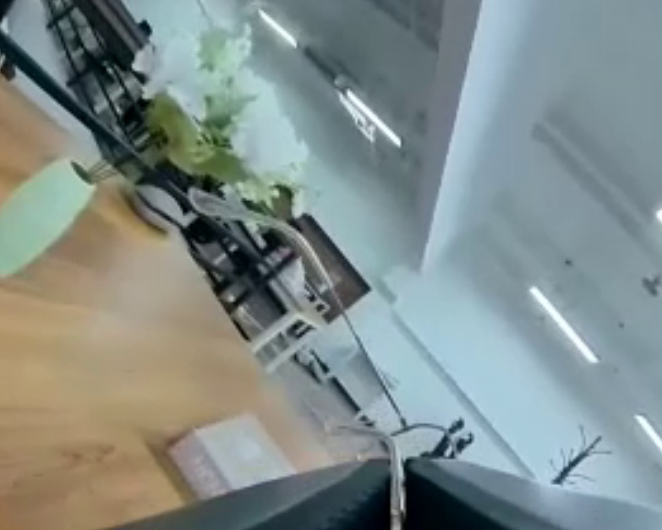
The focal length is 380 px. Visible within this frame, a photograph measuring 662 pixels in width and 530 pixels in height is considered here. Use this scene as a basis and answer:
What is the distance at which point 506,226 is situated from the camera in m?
5.04

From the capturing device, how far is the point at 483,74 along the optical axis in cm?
182.4

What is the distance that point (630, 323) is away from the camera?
150.84 inches

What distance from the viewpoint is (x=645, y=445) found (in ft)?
14.31

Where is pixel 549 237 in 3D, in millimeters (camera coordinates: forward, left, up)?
(4348, -2729, 374)

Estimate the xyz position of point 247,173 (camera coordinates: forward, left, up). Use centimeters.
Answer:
(26.5, 5.8, 6.3)

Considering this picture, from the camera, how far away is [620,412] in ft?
14.98

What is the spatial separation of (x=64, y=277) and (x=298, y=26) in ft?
21.93

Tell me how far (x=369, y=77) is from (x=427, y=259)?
2.86 m

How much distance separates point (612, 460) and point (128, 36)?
6.92 meters

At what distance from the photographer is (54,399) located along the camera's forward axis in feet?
0.93

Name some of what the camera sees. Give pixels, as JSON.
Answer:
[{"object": "glasses", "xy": [402, 513]}]

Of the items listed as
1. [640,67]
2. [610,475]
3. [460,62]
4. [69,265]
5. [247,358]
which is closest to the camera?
[69,265]

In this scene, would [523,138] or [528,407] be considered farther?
[528,407]

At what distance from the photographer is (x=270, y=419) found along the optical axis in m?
0.68

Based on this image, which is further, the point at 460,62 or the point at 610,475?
the point at 610,475

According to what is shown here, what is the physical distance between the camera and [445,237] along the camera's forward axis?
455.0 cm

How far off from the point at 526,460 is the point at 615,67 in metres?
5.32
